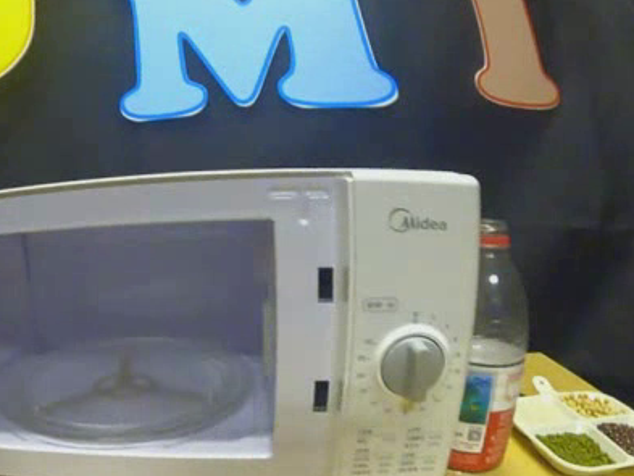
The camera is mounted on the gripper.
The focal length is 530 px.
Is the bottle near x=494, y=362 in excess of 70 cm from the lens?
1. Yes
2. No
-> 2. No
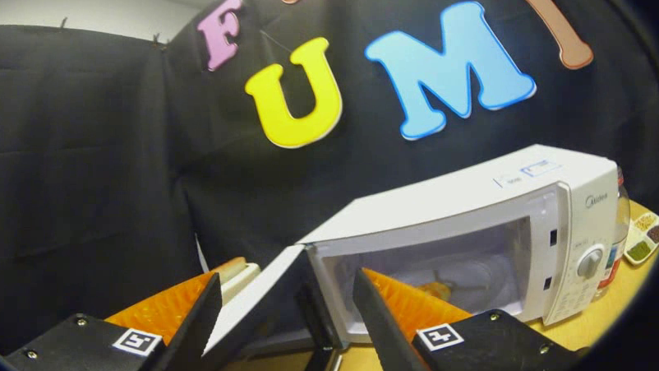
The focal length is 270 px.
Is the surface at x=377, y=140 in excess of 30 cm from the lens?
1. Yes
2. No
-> 1. Yes
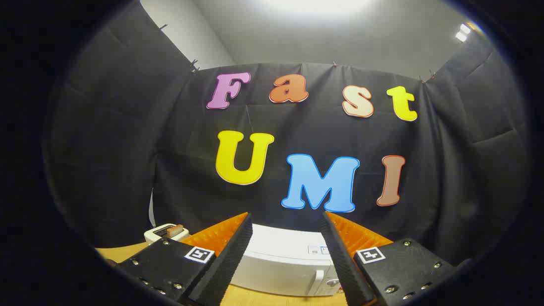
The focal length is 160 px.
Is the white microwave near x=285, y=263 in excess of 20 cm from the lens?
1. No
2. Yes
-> 2. Yes
